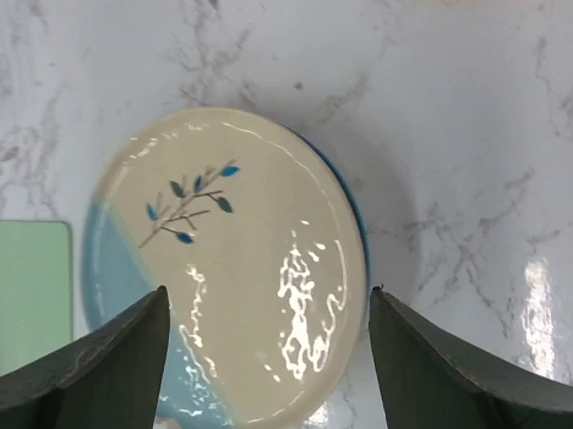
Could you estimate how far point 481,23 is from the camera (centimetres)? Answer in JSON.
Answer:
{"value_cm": 27.4}
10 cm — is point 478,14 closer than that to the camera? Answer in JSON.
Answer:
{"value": false}
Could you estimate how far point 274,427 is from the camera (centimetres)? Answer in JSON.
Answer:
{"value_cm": 26.8}
